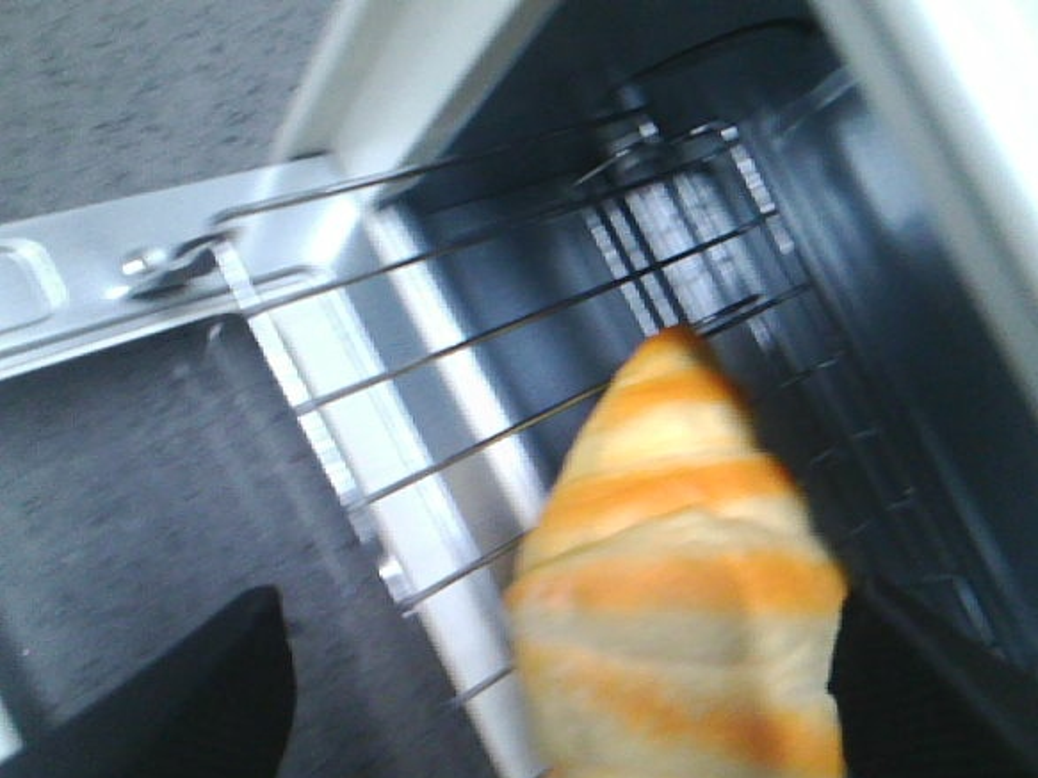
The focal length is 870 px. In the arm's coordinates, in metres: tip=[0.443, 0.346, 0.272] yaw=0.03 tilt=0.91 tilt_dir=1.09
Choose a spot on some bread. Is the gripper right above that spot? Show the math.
Bread: pixel (677, 595)
Going straight down, the gripper lands at: (290, 720)
Error right in the image ≈ 0.038 m
Error up in the image ≈ 0.014 m
Image right, in the arm's axes = (cos(yaw), sin(yaw)) = (cos(0.03), sin(0.03)) = (1.000, 0.030)
Image up, in the arm's axes = (-sin(yaw), cos(yaw)) = (-0.030, 1.000)
Move = error right × image right + error up × image up = 0.038 × (1.000, 0.030) + 0.014 × (-0.030, 1.000) = (0.038, 0.015) m
New position = tip + move = (0.443, 0.346) + (0.038, 0.015) = (0.481, 0.361) m
Length of the move = √(0.038² + 0.015²) = 0.041 m
Lined up (within 0.02 m)? 0.041 ≥ 0.02, so no
